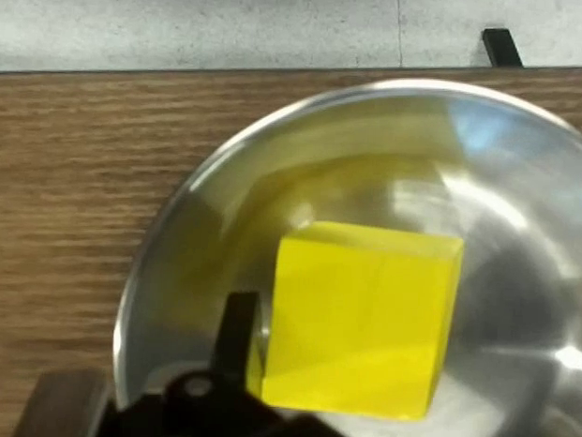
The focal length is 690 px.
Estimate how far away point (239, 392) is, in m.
0.114
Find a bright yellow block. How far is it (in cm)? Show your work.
Pixel: (367, 278)
Endpoints: (349, 412), (373, 228)
Size in the image = √((373 - 349)² + (412 - 228)²) = 186 px
Actual size ≈ 4.3 cm
Distance = focal length × actual size / size in the image = 690 × 4.3 / 186 = 16.0 cm
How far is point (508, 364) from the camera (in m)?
0.188
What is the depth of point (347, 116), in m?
0.162
